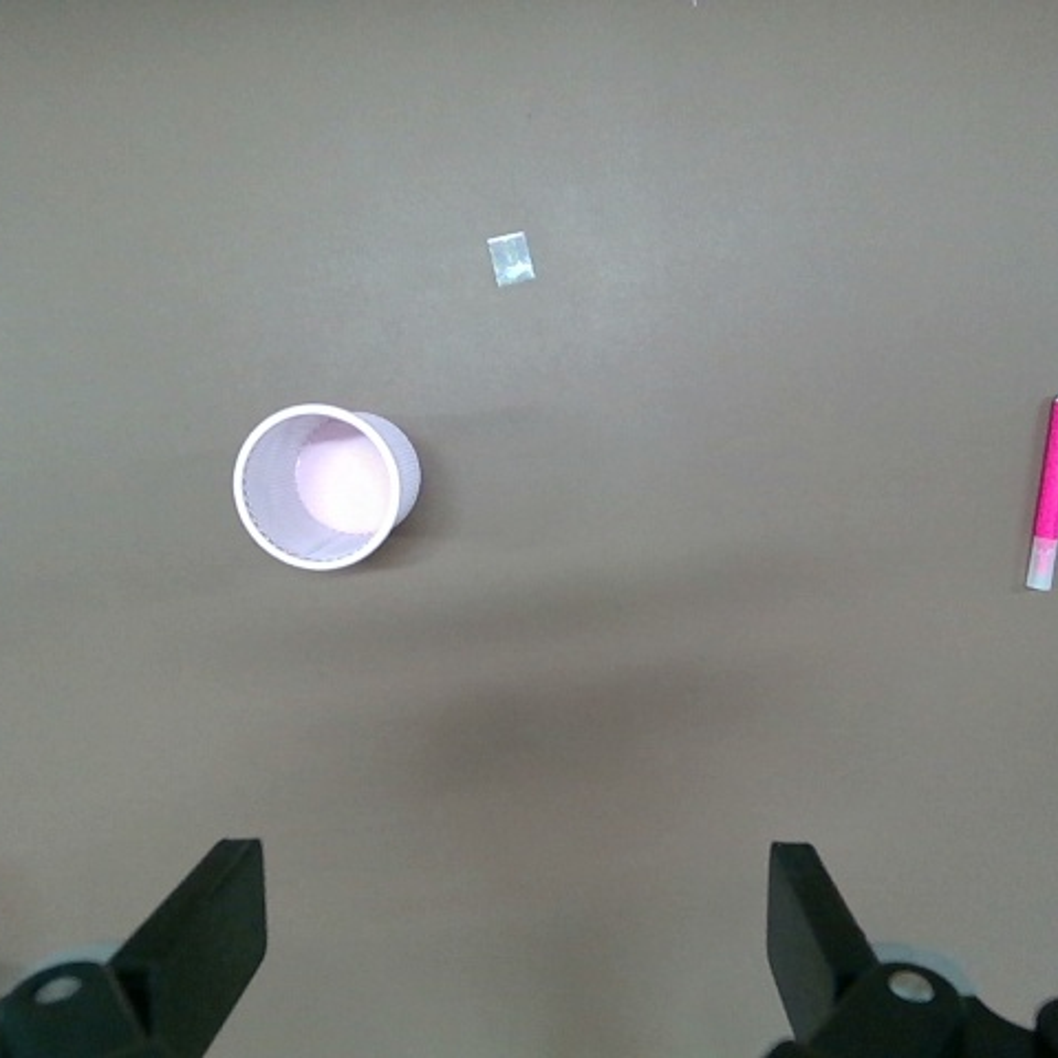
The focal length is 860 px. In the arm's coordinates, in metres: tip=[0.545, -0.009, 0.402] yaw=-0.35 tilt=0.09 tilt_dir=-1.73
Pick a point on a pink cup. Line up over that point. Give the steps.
Pink cup: pixel (320, 490)
Where the gripper would land: (547, 525)
Error right in the picture ≈ -0.147 m
Error up in the picture ≈ 0.026 m
Picture right, in the arm's axes = (cos(yaw), sin(yaw)) = (cos(-0.35), sin(-0.35)) = (0.939, -0.343)
Picture up, in the arm's axes = (-sin(yaw), cos(yaw)) = (0.343, 0.939)
Move = error right × picture right + error up × picture up = -0.147 × (0.939, -0.343) + 0.026 × (0.343, 0.939) = (-0.129, 0.075) m
Target = tip + move = (0.545, -0.009) + (-0.129, 0.075) = (0.416, 0.066) m
Length of the move = √((-0.129)² + 0.075²) = 0.149 m
Lined up to begin with (within 0.02 m)? 0.149 ≥ 0.02, so no
